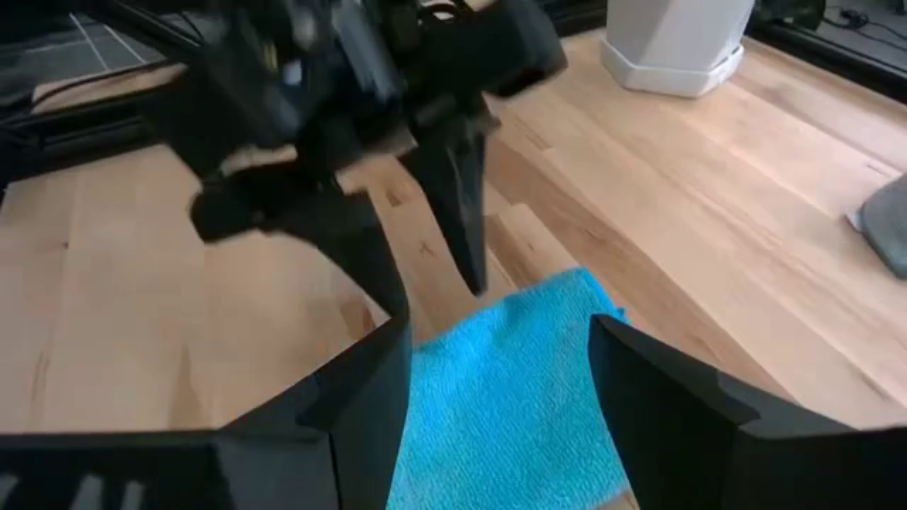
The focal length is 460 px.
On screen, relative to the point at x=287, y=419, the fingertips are higher.
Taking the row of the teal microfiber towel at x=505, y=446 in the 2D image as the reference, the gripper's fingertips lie above it.
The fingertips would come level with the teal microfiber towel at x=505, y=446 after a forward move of 7.4 centimeters.
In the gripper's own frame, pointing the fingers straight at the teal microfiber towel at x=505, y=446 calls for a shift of 1.1 centimeters right and 10.3 centimeters down.
